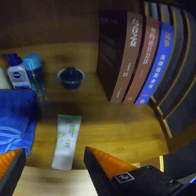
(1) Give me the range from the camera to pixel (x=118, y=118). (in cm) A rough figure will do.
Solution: Estimated at 30 cm.
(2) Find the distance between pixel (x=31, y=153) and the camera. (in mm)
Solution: Its depth is about 190 mm.
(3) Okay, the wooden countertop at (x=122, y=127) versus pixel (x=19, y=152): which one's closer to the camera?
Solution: Pixel (x=19, y=152).
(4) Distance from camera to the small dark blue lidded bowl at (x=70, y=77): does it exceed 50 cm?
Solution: Nope.
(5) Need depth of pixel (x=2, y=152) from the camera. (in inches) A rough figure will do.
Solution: About 6 in.
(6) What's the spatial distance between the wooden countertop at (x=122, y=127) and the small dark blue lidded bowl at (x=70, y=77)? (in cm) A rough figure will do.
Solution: About 20 cm apart.
